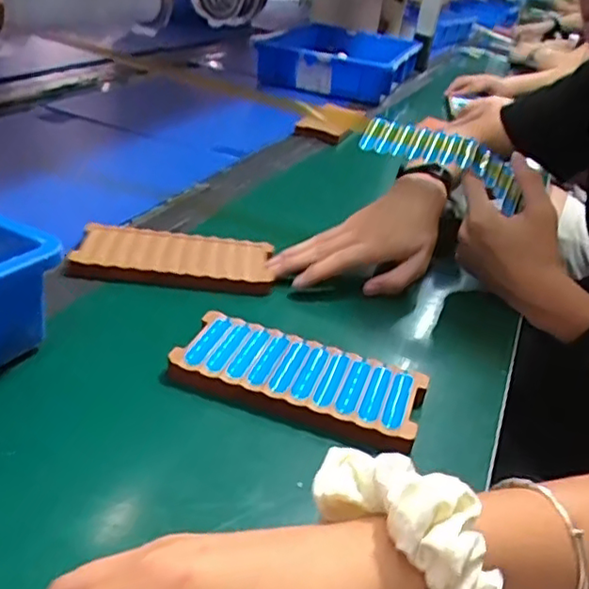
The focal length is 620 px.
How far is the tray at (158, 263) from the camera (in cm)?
56.5
